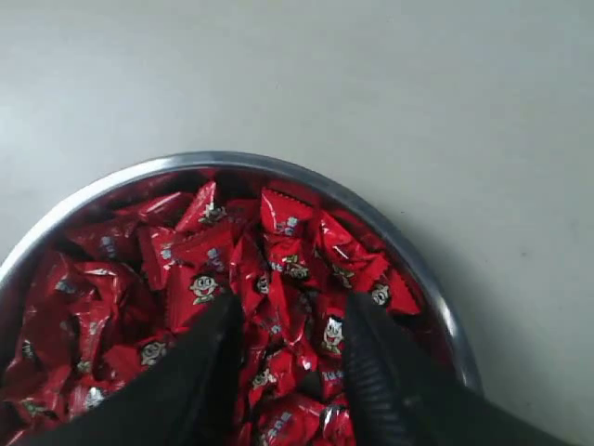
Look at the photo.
What left-right and up-down translation of the end effector aligns it with the bowl at (x=176, y=172), leaving depth alone?
1. 2.1 inches to the left, 0.4 inches up 2. 2.1 inches to the right, 0.4 inches up
Answer:
1. 2.1 inches to the left, 0.4 inches up
Along the approach axis, how far is the bowl at (x=176, y=172) ahead of the jaws?
1. 4.2 inches 2. 1.3 inches 3. 2.4 inches
Answer:
1. 4.2 inches
